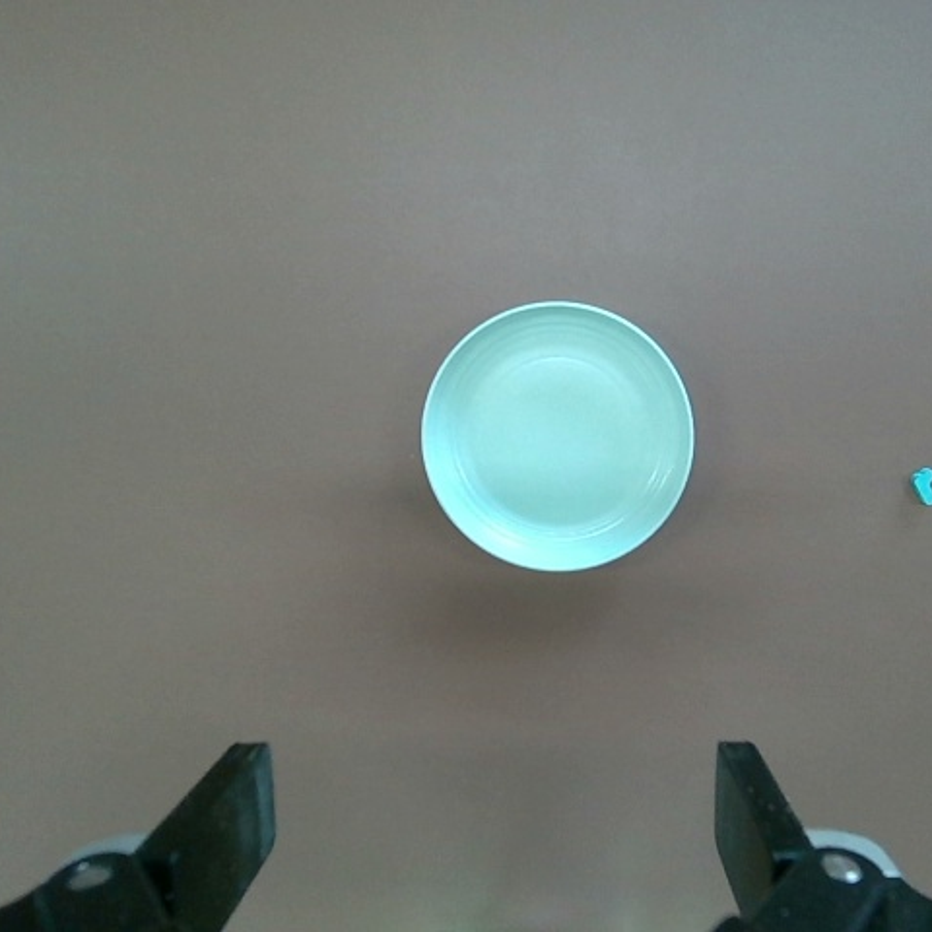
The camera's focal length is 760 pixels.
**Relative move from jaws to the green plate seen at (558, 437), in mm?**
20 mm to the right, 54 mm up and 408 mm forward from the fingertips.

